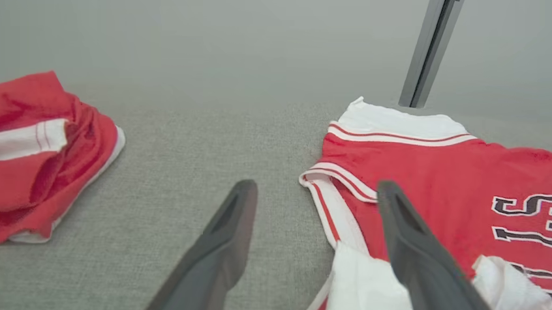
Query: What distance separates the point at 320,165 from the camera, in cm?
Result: I'd estimate 25.4 centimetres.
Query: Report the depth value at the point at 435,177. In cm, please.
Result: Approximately 25.4 centimetres.
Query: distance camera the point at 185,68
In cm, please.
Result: Roughly 70.9 centimetres.
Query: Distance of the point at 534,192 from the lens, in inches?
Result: Looks like 9.3 inches.
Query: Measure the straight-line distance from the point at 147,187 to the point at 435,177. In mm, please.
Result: roughly 227 millimetres
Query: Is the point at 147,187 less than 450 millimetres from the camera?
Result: yes
